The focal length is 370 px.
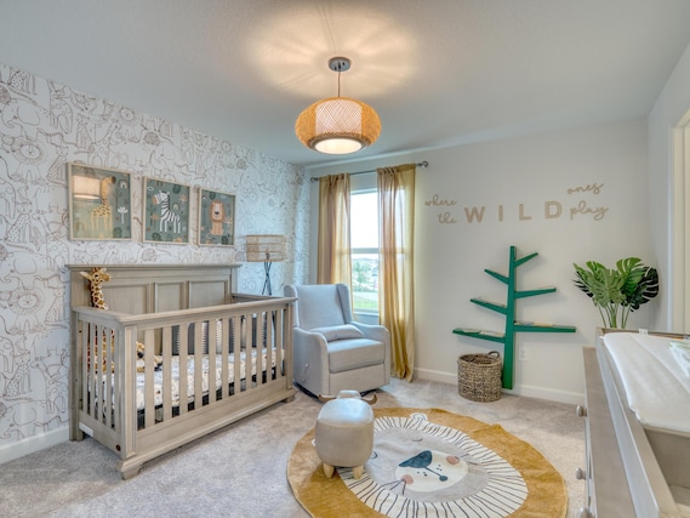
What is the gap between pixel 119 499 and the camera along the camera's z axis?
179cm

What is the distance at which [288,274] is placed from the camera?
4.14 meters

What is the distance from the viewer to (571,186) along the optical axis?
3.02 m

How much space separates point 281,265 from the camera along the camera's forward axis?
408 centimetres

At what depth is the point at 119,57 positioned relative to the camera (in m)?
1.99

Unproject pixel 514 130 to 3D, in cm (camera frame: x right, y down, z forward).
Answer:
(142, -108, 305)

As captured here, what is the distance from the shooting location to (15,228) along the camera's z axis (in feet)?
7.10

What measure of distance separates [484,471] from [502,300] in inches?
64.9

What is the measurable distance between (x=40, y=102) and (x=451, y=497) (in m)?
3.22

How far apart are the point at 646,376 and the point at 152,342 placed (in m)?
2.17

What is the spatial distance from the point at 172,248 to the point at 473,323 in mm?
2750

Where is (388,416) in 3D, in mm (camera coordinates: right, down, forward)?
(327, 1178, 2733)

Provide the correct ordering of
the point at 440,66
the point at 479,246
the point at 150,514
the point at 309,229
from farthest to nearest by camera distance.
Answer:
1. the point at 309,229
2. the point at 479,246
3. the point at 440,66
4. the point at 150,514

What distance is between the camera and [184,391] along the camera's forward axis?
2246mm

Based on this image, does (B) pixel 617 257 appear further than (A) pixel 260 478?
Yes

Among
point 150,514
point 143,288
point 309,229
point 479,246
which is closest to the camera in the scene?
point 150,514

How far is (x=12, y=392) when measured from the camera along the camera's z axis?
2.18 meters

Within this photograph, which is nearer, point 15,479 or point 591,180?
point 15,479

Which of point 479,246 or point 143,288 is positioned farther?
point 479,246

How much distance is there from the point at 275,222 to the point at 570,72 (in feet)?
9.45

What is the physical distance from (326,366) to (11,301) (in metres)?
2.06

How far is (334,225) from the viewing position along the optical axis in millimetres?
4111

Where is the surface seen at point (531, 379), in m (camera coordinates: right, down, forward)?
(1.63, 1.05, 3.18)
